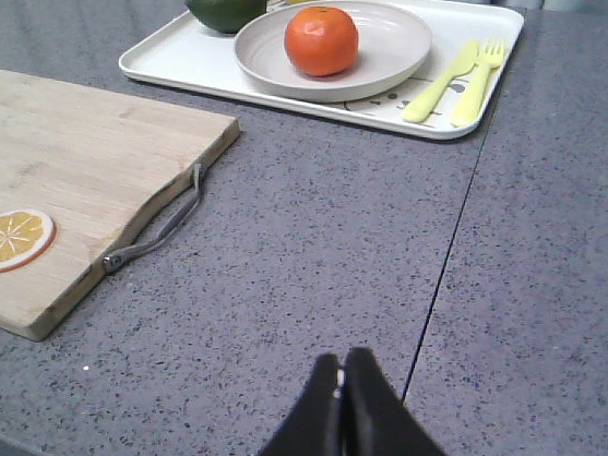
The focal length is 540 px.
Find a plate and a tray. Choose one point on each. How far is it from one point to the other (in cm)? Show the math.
Plate: pixel (393, 34), depth ≈ 59.4 cm
Tray: pixel (187, 56), depth ≈ 58.7 cm
Offset across the image ≈ 22.6 cm
Depth offset = 59.4 - 58.7 = 0.7 cm
Straight-line distance = sqrt(offset across the image^2 + depth offset^2) = sqrt(22.6^2 + 0.7^2) = 22.6 cm
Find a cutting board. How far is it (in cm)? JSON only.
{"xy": [95, 158], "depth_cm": 43.3}
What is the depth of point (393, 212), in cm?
40.1
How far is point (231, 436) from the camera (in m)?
0.281
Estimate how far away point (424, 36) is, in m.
0.553
